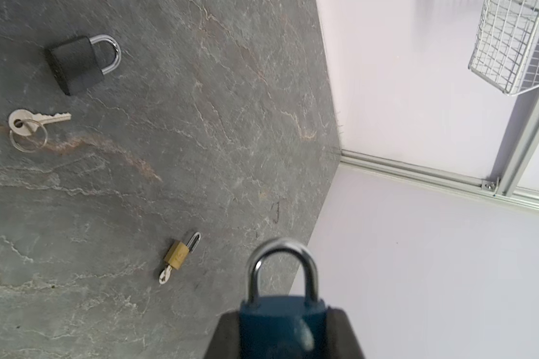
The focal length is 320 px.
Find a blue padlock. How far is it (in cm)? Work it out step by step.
Position in the image: (281, 321)
Edges: (240, 321), (325, 321)
Span in pixels = 325 - 240 = 85 px
Real span ≈ 2.3 cm
Depth = focal length * real span / span in pixels = 320 * 2.3 / 85 = 8.7 cm
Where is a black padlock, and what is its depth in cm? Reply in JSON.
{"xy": [79, 73], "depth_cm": 23.0}
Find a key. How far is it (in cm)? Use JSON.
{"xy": [18, 121], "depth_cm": 21.2}
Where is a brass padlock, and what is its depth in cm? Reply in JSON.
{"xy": [181, 249], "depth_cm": 36.4}
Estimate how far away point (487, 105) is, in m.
0.635
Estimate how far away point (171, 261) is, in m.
0.355
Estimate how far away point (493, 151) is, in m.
0.719
